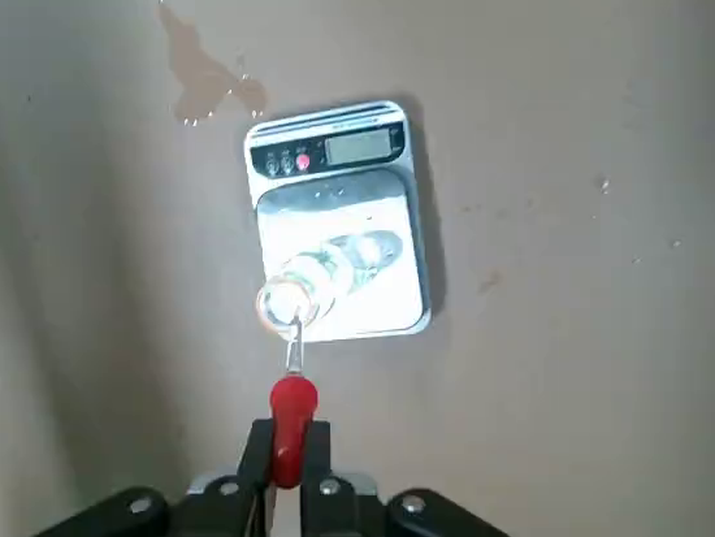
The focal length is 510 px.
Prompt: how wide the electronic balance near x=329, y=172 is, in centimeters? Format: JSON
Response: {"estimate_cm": 14.0}

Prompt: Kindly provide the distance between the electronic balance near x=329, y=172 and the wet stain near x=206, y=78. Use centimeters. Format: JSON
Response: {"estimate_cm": 15.3}

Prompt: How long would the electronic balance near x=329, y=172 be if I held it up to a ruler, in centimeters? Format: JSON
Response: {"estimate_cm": 20.5}

